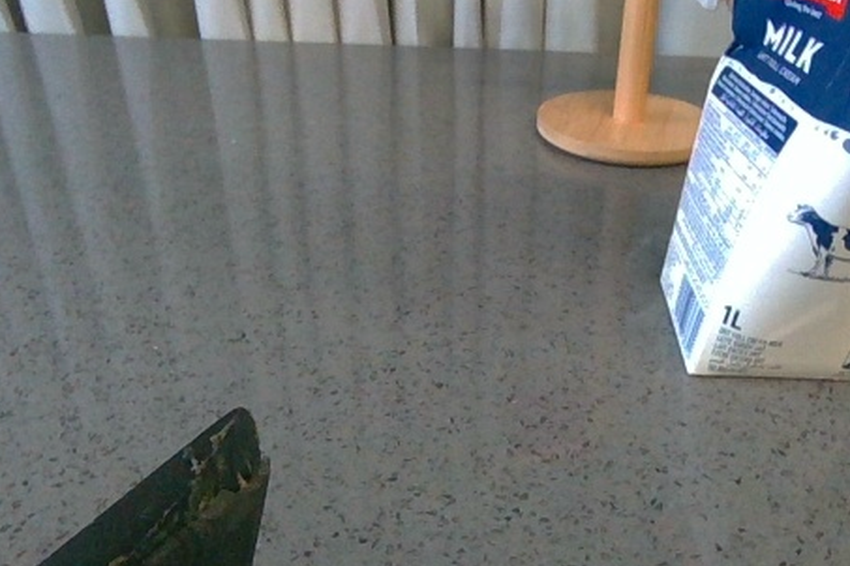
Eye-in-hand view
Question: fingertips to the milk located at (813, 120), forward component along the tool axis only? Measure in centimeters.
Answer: Roughly 15.1 cm.

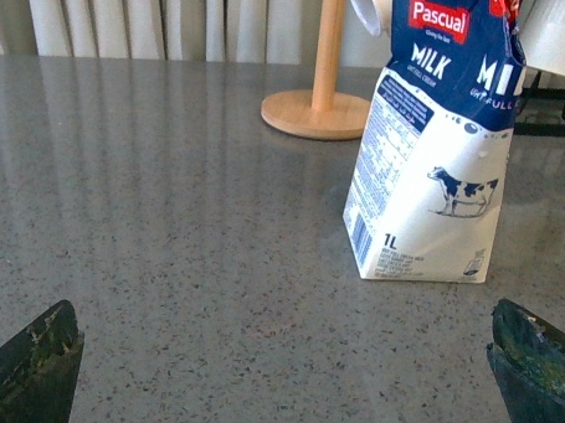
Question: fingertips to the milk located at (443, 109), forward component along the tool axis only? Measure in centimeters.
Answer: Roughly 15.1 cm.

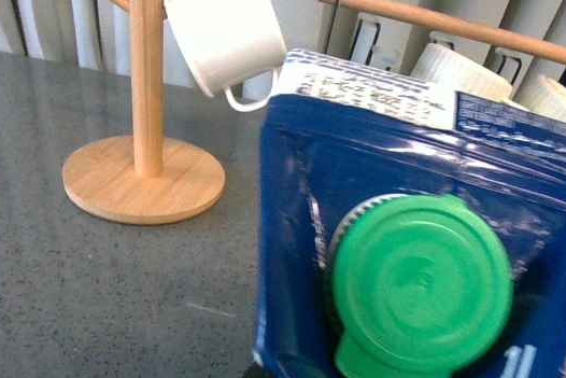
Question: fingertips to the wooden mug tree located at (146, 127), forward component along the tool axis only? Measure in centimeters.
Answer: Roughly 25.3 cm.

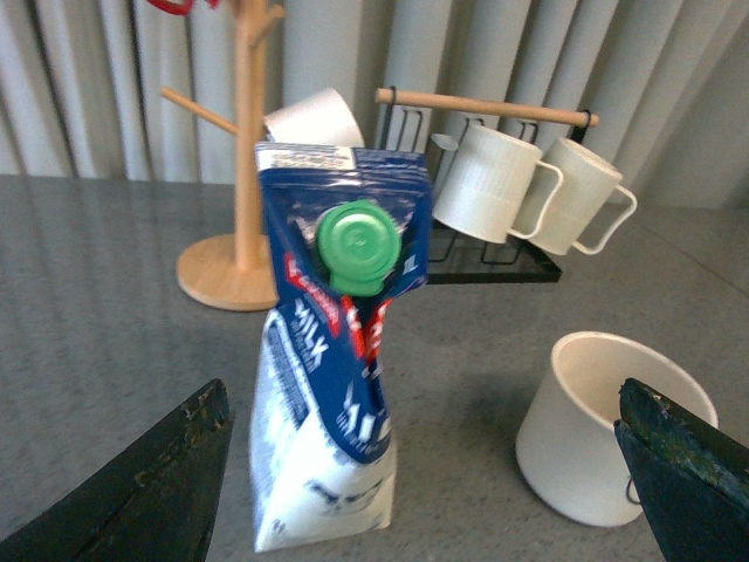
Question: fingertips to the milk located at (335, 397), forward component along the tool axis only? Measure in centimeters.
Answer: Roughly 5.5 cm.

